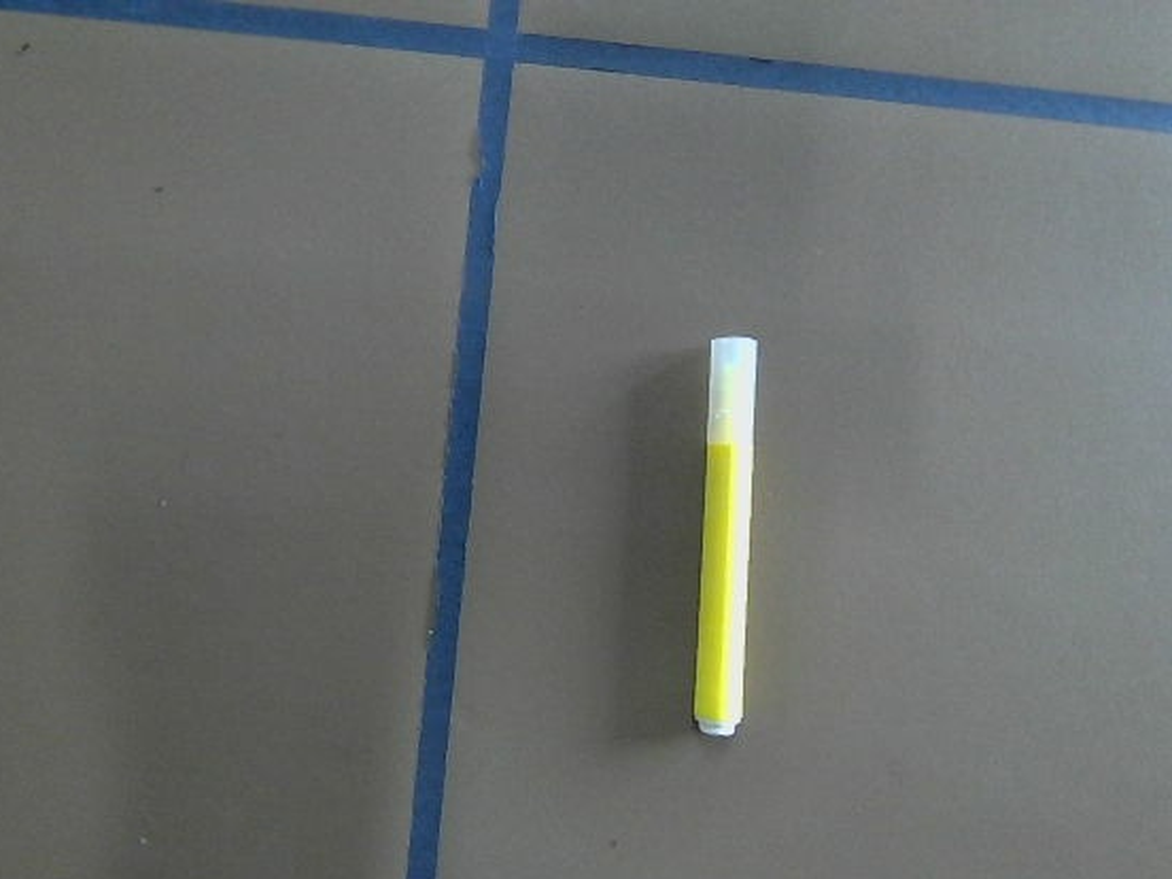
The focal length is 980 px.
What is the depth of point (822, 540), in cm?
34.2
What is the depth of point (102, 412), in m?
0.333
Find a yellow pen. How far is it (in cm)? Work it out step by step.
Position in the image: (722, 536)
Edge pixels: (716, 735), (735, 339)
Size in pixels = √((735 - 716)² + (735 - 339)²) = 396 px
Physical size ≈ 13.4 cm
Depth = focal length · physical size / size in pixels = 980 · 13.4 / 396 = 33.2 cm
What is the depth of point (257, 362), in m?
0.334
